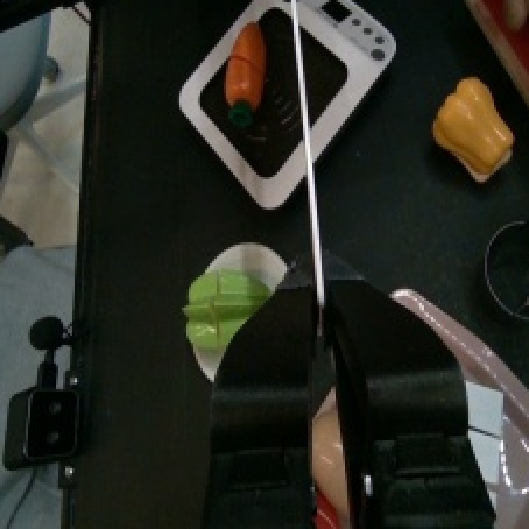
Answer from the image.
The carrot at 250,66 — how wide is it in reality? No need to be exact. Looks like 4 centimeters.
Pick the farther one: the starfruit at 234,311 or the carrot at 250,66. The carrot, I'd say.
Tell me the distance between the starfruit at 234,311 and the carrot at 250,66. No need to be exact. Looks like 21 centimeters.
